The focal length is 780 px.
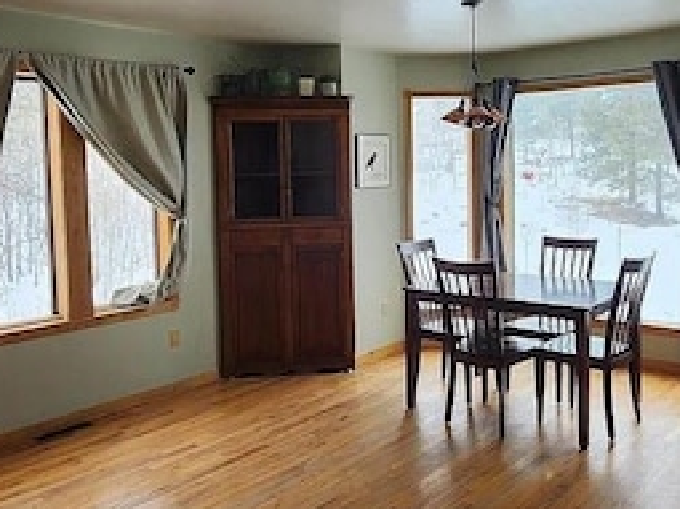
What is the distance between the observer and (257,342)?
17.6ft

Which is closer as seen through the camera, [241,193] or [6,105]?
[6,105]

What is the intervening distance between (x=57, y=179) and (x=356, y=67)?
2.19 m

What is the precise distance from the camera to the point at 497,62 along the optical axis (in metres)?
5.72

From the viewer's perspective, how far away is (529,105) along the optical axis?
5678mm

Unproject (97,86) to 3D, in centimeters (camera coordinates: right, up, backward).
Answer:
(-136, 95, -447)

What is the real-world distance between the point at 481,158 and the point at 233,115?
1923mm

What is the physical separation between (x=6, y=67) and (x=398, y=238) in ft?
9.78

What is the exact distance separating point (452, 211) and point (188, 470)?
10.0 feet

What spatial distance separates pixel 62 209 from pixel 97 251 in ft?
1.18

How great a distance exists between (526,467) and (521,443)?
0.31 m

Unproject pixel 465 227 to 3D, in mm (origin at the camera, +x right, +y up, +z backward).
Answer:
(986, 213, -6053)

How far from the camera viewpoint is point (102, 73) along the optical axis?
4.48m

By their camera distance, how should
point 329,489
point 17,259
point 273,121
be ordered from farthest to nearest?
point 273,121, point 17,259, point 329,489

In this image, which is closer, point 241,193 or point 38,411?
point 38,411

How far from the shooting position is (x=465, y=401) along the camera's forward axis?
4674mm

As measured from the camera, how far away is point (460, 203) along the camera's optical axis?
6.02 m

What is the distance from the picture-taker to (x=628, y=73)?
5088 millimetres

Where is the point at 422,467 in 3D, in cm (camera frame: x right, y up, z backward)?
(39, -99, -369)

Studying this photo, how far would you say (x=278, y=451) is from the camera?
3.98 meters

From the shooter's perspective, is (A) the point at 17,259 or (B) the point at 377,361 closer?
(A) the point at 17,259

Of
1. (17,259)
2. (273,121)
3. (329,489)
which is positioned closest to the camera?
(329,489)

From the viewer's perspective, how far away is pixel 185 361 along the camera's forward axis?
516 cm
